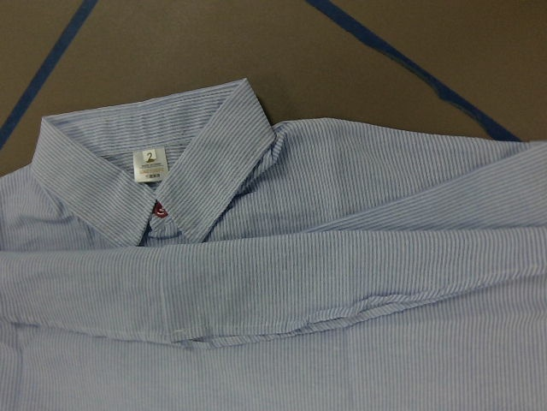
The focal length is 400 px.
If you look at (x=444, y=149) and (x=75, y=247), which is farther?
(x=75, y=247)

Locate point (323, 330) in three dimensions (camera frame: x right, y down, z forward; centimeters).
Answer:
(3.2, 8.3, 26.1)

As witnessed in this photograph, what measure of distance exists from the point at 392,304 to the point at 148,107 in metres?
0.22

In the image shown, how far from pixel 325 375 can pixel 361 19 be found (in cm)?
24.6

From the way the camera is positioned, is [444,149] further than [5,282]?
No

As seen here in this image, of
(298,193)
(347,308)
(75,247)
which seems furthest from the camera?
(75,247)

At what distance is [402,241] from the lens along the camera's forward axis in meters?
0.24

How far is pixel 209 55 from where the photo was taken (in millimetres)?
293

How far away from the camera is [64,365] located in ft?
0.98

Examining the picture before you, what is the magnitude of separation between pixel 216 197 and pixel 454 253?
0.513ft

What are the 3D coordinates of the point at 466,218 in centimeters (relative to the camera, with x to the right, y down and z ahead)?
(12.3, 0.9, 25.3)

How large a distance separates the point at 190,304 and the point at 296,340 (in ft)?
0.25

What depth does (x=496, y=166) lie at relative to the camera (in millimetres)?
255

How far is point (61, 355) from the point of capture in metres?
0.30

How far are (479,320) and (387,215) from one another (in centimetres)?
8.8

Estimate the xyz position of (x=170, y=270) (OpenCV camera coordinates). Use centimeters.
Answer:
(-7.0, 4.5, 26.7)

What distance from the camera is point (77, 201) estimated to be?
29.2 centimetres

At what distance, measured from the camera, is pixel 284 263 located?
255 millimetres

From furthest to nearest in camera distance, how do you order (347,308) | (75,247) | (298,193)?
(75,247) → (298,193) → (347,308)

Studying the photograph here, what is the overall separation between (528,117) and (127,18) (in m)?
0.30

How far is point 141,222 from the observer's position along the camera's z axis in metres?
0.28

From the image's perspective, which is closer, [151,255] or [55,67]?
[151,255]

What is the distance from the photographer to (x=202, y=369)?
0.907 ft
